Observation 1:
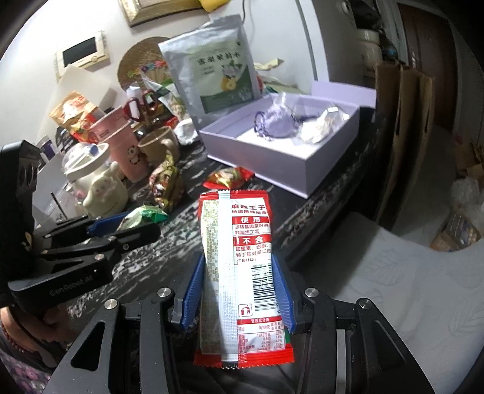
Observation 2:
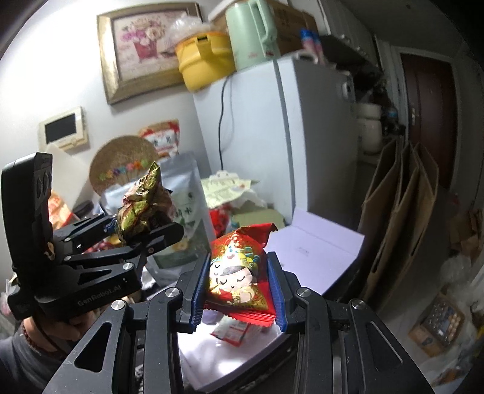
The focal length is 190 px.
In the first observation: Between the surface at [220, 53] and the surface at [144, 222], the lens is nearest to the surface at [144, 222].
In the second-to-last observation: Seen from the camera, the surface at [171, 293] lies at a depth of 0.075 m.
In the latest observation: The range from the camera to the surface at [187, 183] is 0.337 m.
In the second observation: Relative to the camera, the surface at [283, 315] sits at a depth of 0.066 m.
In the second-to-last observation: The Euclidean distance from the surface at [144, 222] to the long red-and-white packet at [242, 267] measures 0.093 m.
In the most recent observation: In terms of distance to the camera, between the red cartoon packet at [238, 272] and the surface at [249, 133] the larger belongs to the surface at [249, 133].
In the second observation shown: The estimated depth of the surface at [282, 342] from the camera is 0.256 m.
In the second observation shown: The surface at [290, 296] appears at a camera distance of 0.072 m.
